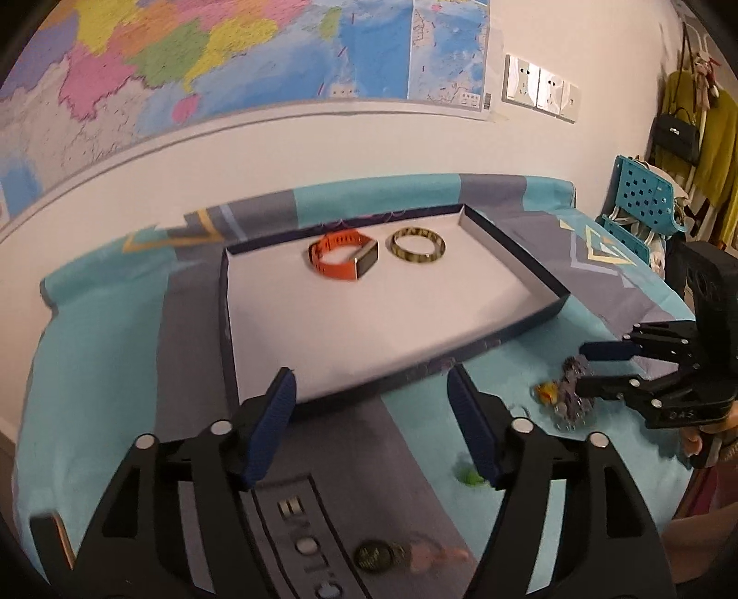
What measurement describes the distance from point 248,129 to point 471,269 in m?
0.299

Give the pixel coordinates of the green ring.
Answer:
(471,477)

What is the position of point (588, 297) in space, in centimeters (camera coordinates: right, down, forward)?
(26.0, 0.0, 26.5)

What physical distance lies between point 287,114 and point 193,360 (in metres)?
0.279

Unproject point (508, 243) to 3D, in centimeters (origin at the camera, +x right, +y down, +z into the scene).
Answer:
(15.7, -6.2, 29.0)

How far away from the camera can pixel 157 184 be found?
9.88 inches

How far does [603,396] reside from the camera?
0.467 feet

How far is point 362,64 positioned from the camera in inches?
10.07

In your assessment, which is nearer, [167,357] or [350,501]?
[350,501]

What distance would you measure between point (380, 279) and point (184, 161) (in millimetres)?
270

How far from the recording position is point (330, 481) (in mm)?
141

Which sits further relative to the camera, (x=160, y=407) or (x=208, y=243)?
(x=208, y=243)

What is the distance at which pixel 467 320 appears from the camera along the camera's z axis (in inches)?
9.35

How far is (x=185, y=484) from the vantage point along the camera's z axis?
123mm

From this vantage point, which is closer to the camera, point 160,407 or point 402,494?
point 402,494

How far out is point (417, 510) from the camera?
0.423ft

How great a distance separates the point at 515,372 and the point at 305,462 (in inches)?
6.67

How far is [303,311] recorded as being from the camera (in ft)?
0.778
